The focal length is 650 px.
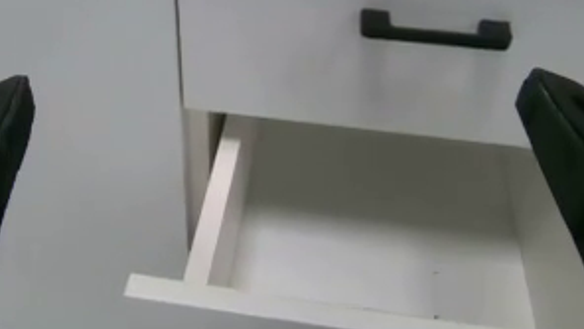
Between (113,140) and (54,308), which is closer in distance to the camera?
(113,140)

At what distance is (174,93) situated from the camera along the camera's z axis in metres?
0.520

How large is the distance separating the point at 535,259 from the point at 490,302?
0.059 metres

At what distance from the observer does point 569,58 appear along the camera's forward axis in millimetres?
474

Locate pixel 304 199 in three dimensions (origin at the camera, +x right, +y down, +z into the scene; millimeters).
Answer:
(11, 37, 695)

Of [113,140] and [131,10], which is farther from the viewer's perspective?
[113,140]

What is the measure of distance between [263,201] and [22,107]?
1.870 feet

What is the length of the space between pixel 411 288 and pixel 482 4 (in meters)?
0.293

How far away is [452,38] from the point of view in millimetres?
443

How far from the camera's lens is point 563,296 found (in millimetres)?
569

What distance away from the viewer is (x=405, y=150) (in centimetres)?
75.4

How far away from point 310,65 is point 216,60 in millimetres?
72

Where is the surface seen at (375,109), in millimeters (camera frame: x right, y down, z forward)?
(63, -44, 515)

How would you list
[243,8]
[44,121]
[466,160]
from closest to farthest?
1. [243,8]
2. [44,121]
3. [466,160]

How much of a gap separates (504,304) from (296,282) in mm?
193

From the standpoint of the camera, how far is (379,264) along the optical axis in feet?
2.138

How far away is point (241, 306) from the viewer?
0.404m

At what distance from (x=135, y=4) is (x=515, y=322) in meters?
0.440

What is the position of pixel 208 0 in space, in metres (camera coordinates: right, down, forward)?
(-0.061, -0.118, 0.458)

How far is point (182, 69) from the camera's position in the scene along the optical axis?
19.95 inches

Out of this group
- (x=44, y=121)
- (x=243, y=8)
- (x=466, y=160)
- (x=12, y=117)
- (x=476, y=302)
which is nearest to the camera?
(x=12, y=117)

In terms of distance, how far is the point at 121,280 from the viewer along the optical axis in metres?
0.699

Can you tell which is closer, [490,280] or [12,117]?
[12,117]
